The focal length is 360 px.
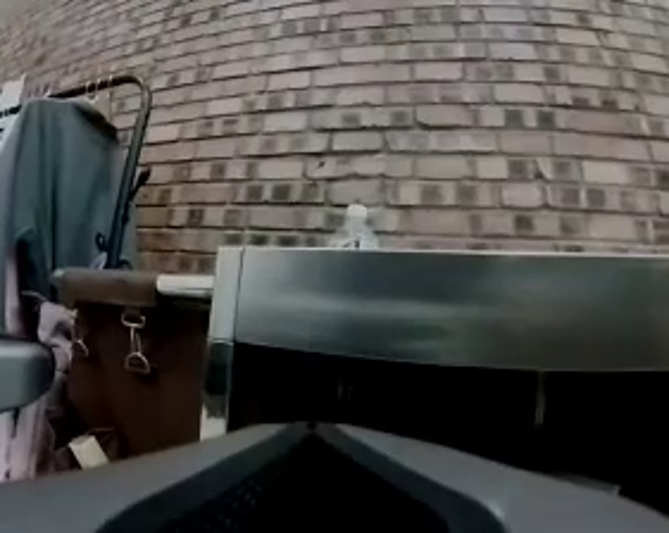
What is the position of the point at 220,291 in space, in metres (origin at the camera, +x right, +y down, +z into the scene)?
(-0.095, 0.022, 0.291)

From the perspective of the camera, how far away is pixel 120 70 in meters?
0.988

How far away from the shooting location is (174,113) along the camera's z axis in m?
0.905

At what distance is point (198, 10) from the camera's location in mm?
951

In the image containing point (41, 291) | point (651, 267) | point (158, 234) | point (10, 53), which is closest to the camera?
point (651, 267)

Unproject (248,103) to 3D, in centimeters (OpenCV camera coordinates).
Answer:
(-22.0, -42.0, 85.6)

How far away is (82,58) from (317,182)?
3.673 feet

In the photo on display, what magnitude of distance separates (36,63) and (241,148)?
1235 mm

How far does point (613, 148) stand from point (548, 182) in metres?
0.184

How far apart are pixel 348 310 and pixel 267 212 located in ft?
1.937

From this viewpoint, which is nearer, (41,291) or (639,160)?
(41,291)

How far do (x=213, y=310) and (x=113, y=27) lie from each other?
138.9 cm

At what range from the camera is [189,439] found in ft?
1.065

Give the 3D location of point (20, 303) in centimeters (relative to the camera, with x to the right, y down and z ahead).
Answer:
(-56.3, 7.5, 51.9)

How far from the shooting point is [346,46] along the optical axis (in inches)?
32.27

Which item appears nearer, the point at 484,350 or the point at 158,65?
the point at 484,350

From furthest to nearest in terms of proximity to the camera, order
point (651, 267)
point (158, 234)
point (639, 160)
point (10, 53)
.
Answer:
point (10, 53) → point (158, 234) → point (639, 160) → point (651, 267)

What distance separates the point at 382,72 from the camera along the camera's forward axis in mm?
791

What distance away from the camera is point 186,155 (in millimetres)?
874

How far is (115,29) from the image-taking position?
1.031 m

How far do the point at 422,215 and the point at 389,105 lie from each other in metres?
0.273

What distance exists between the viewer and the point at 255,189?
818mm
